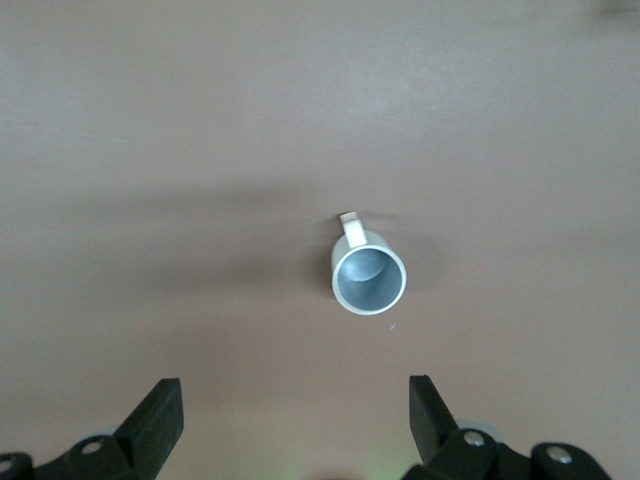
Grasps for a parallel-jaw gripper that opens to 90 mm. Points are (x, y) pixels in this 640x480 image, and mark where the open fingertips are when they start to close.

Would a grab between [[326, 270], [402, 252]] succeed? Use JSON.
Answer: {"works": true}

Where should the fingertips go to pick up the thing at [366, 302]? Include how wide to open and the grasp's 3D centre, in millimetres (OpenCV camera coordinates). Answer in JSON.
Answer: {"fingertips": [[327, 265], [392, 242]], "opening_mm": 90, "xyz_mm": [49, 17, 512]}

